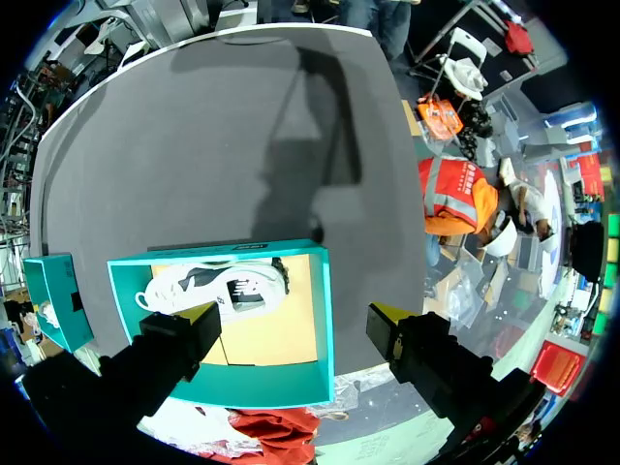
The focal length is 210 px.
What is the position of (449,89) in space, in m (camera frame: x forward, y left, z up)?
(1.156, -1.364, 1.292)

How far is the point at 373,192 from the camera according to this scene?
413 mm

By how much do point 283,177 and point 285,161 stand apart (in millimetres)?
35

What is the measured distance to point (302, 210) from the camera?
401mm

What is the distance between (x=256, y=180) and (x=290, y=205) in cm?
8.4

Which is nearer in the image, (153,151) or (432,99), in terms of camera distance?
(153,151)

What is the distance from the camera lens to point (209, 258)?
0.251 m

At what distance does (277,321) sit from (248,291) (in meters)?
0.107

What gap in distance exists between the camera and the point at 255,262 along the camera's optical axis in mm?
329

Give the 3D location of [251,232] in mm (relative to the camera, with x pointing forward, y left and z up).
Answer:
(393, 97, -3)

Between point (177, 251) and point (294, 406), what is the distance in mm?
366

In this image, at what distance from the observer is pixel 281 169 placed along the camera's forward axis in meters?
0.394

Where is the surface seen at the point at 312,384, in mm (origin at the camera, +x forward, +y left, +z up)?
(329, -23, -311)

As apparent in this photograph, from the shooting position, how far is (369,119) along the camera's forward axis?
0.407 m

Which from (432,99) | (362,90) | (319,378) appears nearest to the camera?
(319,378)

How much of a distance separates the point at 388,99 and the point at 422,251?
39.2 centimetres

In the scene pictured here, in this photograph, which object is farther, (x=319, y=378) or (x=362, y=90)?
(x=362, y=90)

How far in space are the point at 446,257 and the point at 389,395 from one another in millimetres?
1189

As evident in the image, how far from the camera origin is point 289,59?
384 millimetres

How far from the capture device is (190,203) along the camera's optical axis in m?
0.379

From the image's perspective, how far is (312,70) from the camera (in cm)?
39.0

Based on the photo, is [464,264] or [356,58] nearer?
[356,58]

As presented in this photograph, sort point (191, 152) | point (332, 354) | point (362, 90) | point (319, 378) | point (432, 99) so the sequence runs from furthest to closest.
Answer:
1. point (432, 99)
2. point (362, 90)
3. point (191, 152)
4. point (319, 378)
5. point (332, 354)
